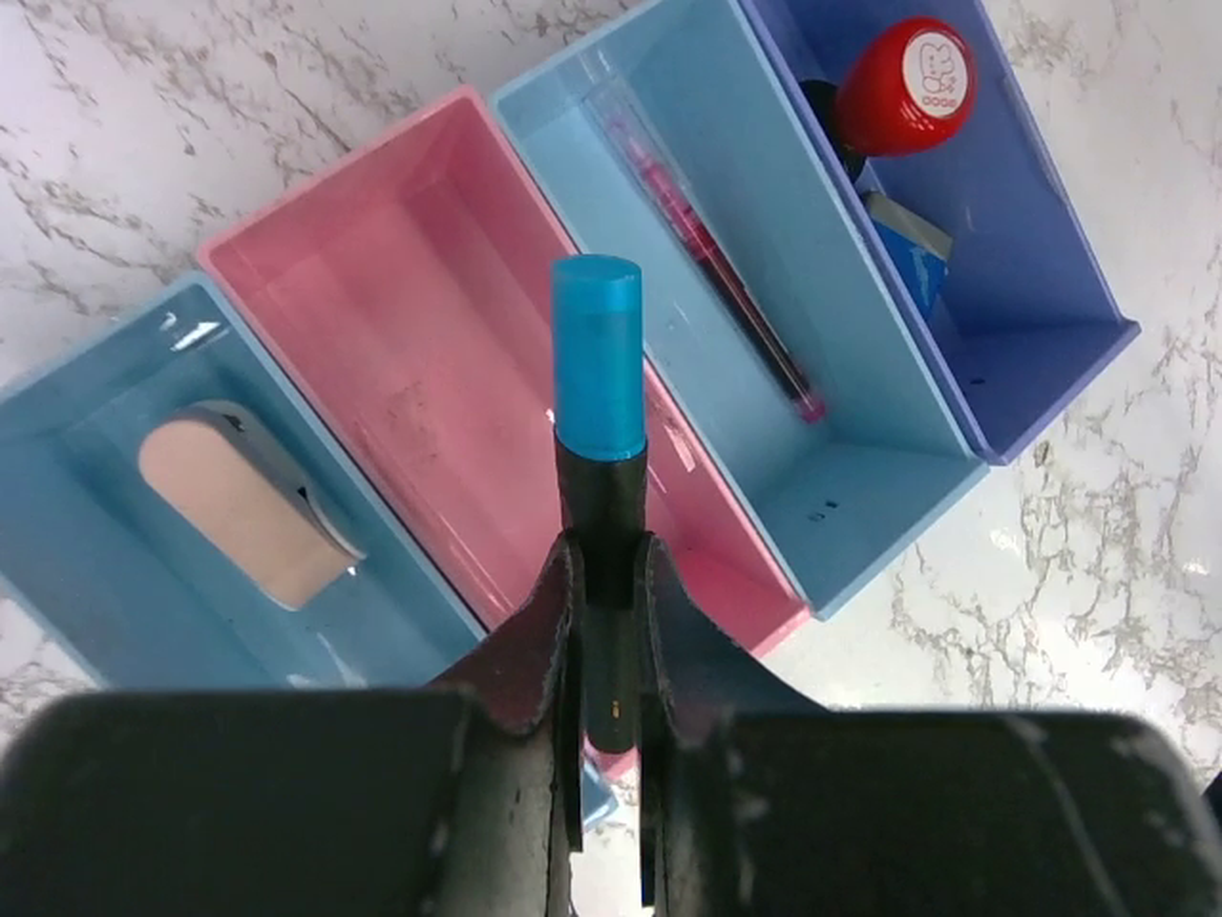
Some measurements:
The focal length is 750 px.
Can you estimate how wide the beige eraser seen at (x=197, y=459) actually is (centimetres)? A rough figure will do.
Approximately 2 centimetres

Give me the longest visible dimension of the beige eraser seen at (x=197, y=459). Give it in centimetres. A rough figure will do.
Approximately 6 centimetres

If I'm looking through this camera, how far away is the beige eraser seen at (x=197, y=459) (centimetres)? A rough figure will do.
Approximately 19 centimetres

